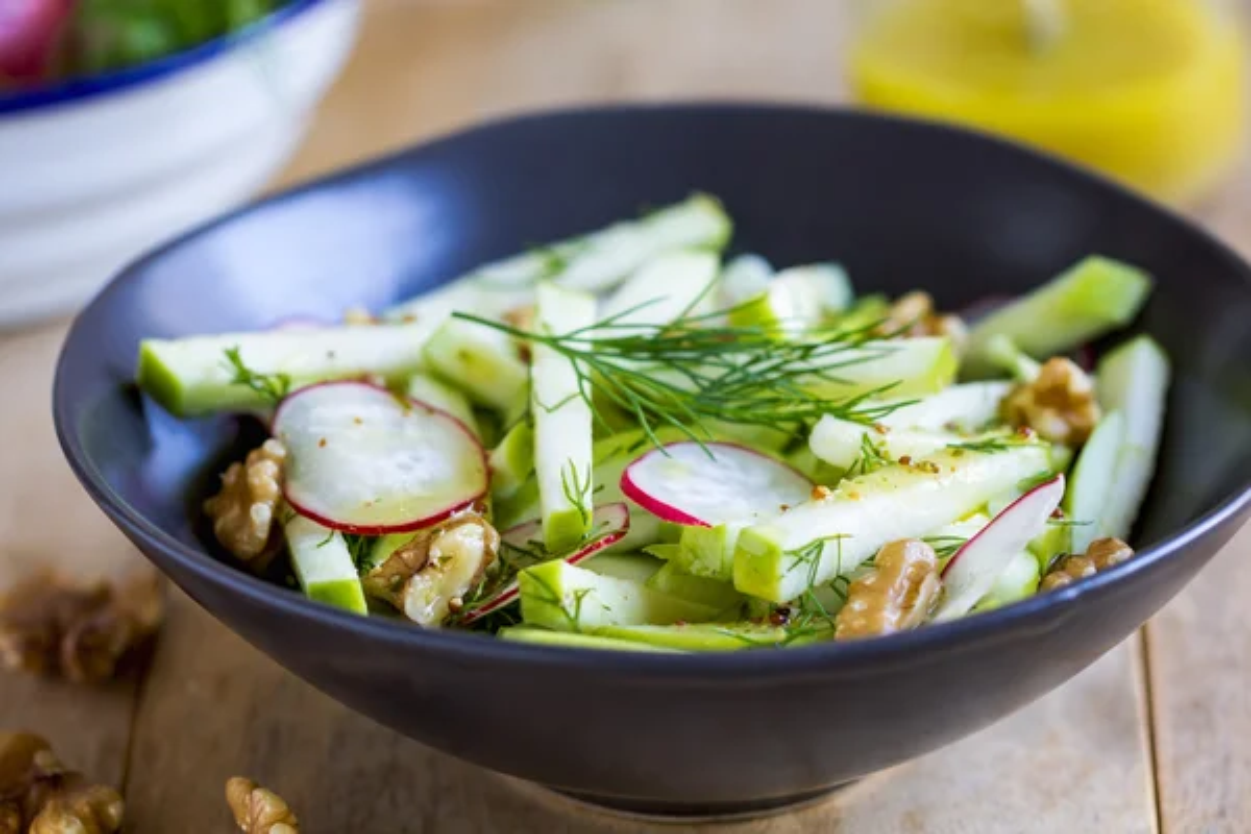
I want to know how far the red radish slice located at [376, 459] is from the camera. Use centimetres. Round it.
It's 40cm away.
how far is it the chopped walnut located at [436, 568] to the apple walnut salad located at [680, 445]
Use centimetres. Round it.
Just about 5cm.
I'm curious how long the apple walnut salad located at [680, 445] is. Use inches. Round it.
6in or so.
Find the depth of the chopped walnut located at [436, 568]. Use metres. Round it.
Roughly 0.37m from the viewpoint.
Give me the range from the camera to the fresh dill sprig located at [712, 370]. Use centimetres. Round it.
Somewhere near 41cm.
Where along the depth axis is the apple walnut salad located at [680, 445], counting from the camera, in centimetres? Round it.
About 39cm.
